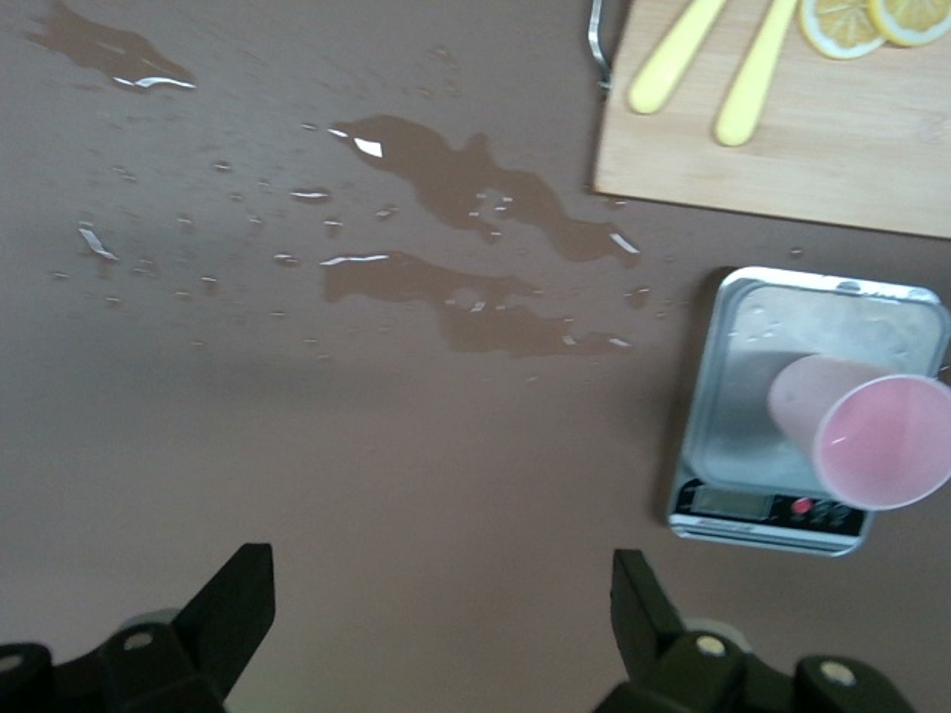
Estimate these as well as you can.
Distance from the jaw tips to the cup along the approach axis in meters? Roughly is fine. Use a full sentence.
Moving straight along its axis, the tool tip reaches the level of the cup after 0.19 m.
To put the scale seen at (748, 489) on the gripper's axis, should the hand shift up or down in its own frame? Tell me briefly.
You'd move down.
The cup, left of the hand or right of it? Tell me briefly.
The cup lies to the gripper's right.
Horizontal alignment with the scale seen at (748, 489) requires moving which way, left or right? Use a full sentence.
Relative to my fingers, the scale is on my right.
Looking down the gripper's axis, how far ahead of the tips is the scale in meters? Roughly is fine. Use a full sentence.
The axial distance from the jaws to the scale is 0.25 m.
